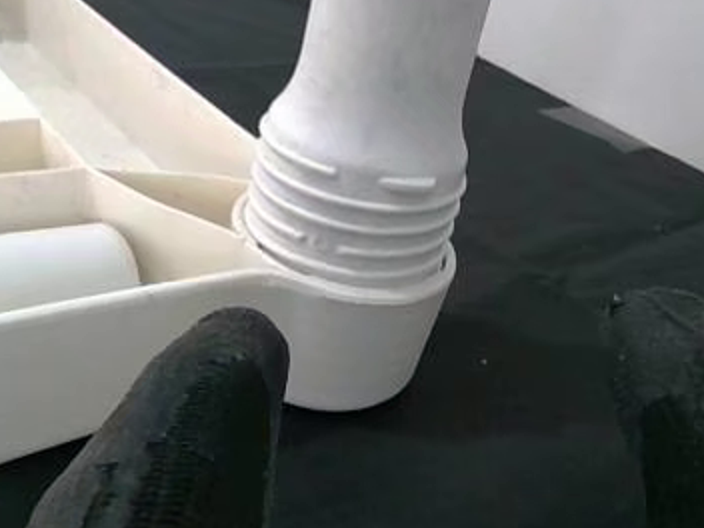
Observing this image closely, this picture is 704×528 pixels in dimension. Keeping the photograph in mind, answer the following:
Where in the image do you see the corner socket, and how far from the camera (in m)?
[351,339], 0.238 m

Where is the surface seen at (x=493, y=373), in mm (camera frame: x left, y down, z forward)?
(-49, 37, 279)

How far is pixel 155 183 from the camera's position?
26.2 centimetres

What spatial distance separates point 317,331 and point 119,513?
17.3cm

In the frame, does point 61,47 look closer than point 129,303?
No

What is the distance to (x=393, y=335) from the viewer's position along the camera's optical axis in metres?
0.241

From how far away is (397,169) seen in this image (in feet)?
0.720

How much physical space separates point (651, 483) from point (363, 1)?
0.512ft

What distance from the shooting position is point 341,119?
21.6 cm

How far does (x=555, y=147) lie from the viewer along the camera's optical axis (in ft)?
1.602

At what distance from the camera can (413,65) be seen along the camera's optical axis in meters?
0.211

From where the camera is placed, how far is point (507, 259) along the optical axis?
0.355 metres

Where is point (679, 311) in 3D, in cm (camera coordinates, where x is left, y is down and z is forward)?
(-3.5, 0.5, 8.5)

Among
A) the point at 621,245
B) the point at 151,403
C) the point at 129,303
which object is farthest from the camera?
the point at 621,245

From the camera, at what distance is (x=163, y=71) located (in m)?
0.333

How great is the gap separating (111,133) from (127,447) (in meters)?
0.322

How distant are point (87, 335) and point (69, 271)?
2.7 cm

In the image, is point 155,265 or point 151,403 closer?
point 151,403
